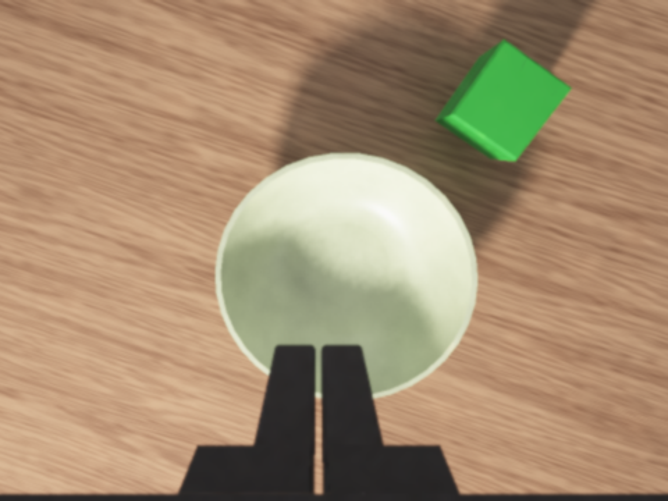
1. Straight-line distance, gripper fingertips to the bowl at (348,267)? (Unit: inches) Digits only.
5.2
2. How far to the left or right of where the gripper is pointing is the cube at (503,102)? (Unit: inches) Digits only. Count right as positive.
+3.5
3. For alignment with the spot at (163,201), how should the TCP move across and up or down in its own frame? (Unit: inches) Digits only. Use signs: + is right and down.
-4.1, -1.5
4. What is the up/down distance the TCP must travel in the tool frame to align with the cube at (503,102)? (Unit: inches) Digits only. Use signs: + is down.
-3.7
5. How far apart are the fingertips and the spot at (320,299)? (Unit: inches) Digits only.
5.4
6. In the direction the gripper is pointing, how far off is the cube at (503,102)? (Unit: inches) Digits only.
3.5
